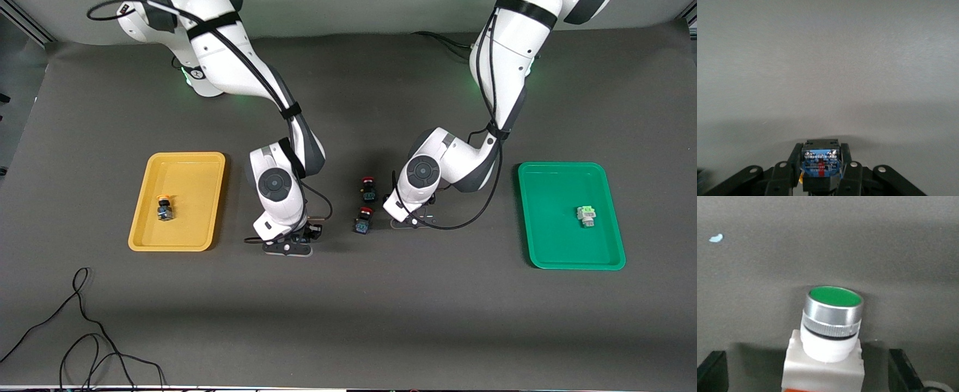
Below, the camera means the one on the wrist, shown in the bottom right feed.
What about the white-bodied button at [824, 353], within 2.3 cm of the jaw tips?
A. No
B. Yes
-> A
